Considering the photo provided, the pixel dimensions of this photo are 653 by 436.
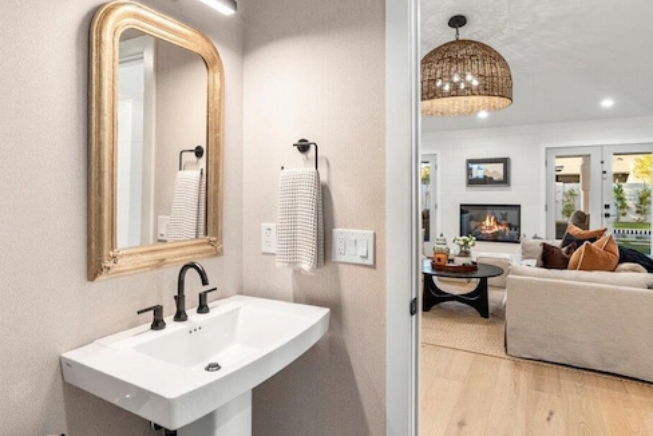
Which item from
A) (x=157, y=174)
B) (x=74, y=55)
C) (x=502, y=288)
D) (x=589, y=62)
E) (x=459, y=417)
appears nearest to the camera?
(x=74, y=55)

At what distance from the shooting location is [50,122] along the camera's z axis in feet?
3.60

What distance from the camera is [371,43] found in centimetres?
153

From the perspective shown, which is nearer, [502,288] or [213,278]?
[213,278]

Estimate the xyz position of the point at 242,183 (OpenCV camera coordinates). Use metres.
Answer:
(-0.38, -0.16, 1.84)

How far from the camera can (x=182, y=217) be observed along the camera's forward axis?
1.56 m

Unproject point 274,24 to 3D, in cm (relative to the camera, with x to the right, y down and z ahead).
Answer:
(-22, -83, 173)

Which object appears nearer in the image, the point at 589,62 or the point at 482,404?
the point at 482,404

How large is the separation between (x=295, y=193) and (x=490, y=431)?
5.93 ft

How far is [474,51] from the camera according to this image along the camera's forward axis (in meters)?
2.83

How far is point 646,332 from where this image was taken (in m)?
2.97

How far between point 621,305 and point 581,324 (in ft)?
0.90

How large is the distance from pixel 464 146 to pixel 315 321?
7.03m

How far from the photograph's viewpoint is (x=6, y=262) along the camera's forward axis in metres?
1.02

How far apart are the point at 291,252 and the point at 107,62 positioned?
912 millimetres

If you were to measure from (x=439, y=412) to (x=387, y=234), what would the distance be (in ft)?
5.19

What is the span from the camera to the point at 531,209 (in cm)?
741

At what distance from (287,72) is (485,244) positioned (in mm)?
6824

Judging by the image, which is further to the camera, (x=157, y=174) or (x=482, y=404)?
(x=482, y=404)

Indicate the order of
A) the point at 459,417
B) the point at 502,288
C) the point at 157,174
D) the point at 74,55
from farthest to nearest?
the point at 502,288, the point at 459,417, the point at 157,174, the point at 74,55

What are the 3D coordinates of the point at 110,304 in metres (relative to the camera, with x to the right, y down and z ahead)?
(-0.69, 0.28, 1.29)

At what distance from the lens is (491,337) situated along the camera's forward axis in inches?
149

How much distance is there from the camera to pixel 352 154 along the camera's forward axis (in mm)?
1596
